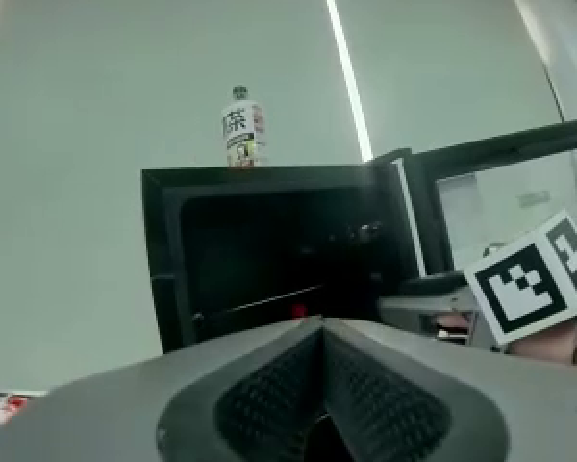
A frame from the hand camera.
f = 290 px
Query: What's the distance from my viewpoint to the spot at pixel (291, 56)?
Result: 117.8 centimeters.
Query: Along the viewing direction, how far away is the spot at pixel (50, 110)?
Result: 97.9 centimeters.
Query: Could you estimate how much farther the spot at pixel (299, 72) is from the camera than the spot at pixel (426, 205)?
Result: 76.1 centimeters.
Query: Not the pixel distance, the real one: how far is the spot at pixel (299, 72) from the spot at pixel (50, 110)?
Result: 110.6 centimeters.
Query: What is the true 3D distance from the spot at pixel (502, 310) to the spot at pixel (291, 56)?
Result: 133.1 centimeters.
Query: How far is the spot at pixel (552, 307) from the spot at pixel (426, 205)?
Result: 29.6 centimeters.
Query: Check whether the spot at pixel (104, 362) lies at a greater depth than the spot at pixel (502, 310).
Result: Yes.
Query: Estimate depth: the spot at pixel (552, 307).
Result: 14.3 centimeters.
